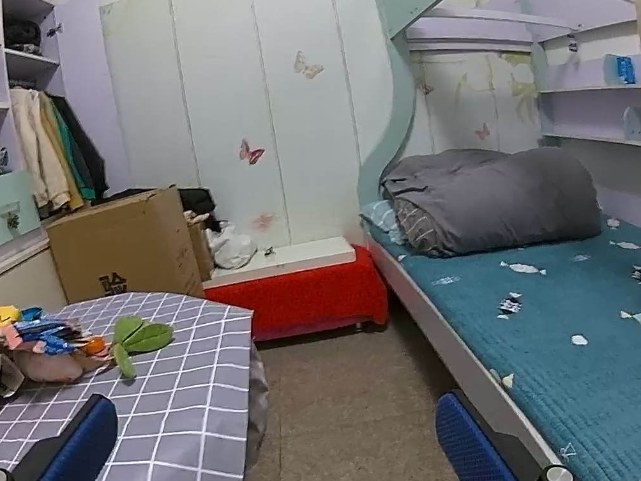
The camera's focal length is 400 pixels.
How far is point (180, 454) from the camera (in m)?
0.288
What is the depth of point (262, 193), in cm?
191.1
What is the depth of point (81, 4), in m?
1.464
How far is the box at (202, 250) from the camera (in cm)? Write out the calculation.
Real span ≈ 25.0 cm
Opposite edges: (195, 225), (210, 278)
Span in pixels = sqrt((210 - 195)^2 + (278 - 225)^2) = 55 px
Distance = focal length * real span / span in pixels = 400 * 25.0 / 55 = 181.8 cm
